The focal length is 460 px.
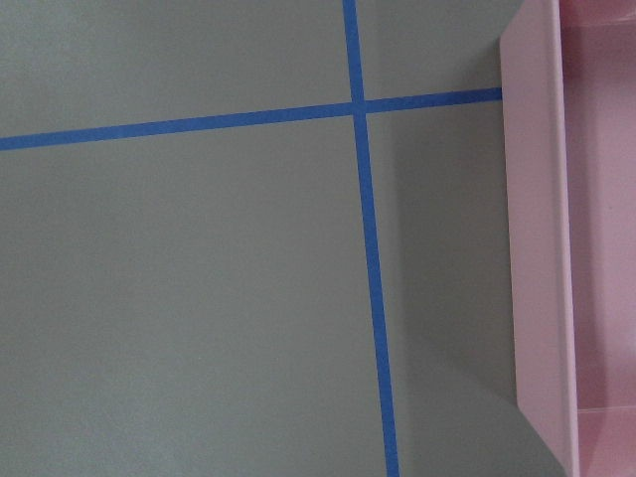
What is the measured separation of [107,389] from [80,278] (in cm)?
9.5

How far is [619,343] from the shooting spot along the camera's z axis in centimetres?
37.1

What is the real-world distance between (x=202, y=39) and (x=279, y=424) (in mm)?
321

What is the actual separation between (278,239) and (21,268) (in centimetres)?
21.6

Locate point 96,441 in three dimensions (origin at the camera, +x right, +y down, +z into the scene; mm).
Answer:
(-187, 170, 388)

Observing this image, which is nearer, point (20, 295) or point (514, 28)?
point (514, 28)

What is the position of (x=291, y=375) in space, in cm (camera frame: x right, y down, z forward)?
(-2.2, 11.1, 38.2)

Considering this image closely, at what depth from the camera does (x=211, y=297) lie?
38.0 centimetres

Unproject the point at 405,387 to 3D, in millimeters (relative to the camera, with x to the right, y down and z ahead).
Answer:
(72, 121, 380)

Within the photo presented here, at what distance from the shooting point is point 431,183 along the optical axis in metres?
0.372

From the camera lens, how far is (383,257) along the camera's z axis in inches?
14.79

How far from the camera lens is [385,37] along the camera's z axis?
0.367 m

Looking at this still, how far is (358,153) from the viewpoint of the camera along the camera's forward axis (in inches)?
14.64

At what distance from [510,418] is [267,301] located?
0.728 feet

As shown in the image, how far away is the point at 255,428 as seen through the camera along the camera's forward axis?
38.5cm

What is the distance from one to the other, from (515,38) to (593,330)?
23.6 cm

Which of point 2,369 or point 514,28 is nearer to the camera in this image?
point 514,28

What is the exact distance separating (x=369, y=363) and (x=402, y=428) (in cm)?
6.2

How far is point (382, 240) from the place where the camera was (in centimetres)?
37.5

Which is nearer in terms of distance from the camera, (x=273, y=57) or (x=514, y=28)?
(x=514, y=28)

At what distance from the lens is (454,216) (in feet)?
1.222
